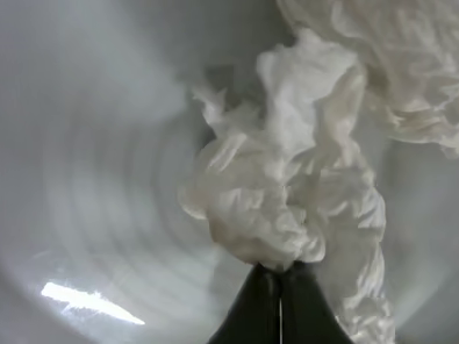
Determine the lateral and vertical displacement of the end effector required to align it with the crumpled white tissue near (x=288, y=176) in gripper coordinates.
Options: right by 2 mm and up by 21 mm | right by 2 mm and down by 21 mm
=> right by 2 mm and up by 21 mm
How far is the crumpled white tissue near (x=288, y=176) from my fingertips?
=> 24 mm.
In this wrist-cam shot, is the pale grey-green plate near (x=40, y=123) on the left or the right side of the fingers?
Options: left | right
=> left
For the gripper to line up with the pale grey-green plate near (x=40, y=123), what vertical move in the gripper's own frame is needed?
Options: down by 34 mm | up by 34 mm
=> up by 34 mm
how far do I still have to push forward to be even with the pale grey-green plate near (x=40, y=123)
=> 14 mm.
